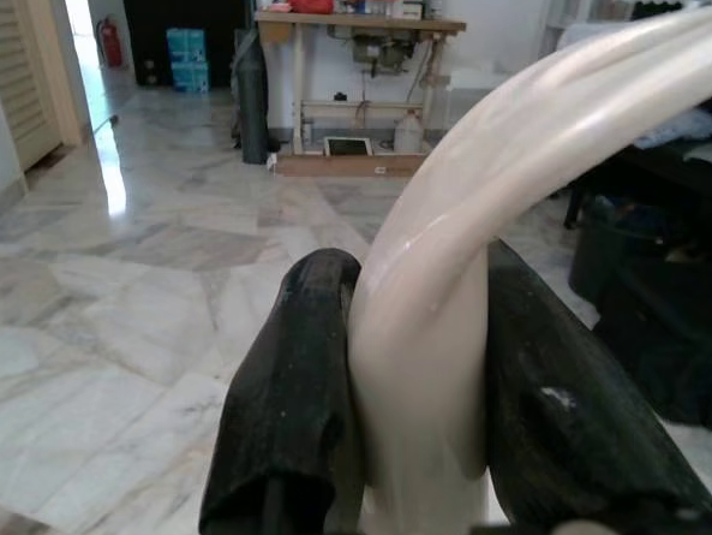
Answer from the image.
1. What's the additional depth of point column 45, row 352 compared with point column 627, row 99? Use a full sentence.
Taking point column 627, row 99 as the reference, point column 45, row 352 is farther away by 41.7 inches.
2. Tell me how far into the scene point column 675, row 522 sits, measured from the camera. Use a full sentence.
The z-distance from the camera to point column 675, row 522 is 3.0 inches.
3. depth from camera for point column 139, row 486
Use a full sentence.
Looking through the camera, point column 139, row 486 is about 34.4 inches away.
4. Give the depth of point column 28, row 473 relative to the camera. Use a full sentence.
The depth of point column 28, row 473 is 34.7 inches.
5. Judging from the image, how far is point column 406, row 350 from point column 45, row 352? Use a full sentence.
The real-world distance between point column 406, row 350 and point column 45, row 352 is approximately 52.4 inches.
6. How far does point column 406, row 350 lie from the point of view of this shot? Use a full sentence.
Point column 406, row 350 has a depth from the camera of 2.4 inches.
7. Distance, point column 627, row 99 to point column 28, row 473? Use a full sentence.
A string stretched from point column 627, row 99 to point column 28, row 473 would measure 43.5 inches.
